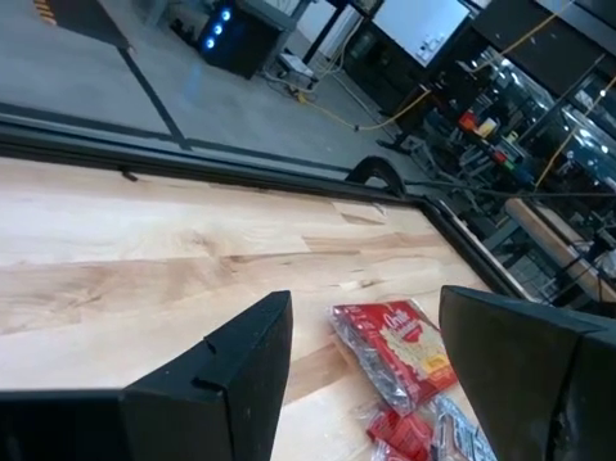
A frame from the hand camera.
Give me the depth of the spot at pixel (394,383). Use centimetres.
34.3
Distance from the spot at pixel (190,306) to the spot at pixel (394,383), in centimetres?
17.8
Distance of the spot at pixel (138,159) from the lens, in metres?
0.370
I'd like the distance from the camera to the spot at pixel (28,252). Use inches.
10.0
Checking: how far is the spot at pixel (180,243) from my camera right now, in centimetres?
34.0
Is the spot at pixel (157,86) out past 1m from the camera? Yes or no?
yes
